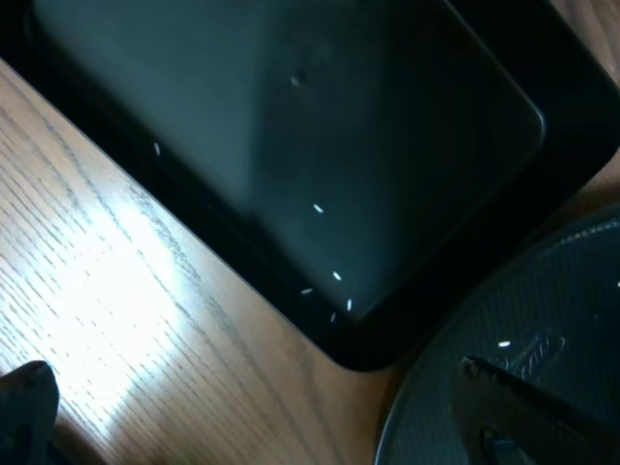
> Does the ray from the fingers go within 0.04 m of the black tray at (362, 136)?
Nope
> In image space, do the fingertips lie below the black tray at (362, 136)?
Yep
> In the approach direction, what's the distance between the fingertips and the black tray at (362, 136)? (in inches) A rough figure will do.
6
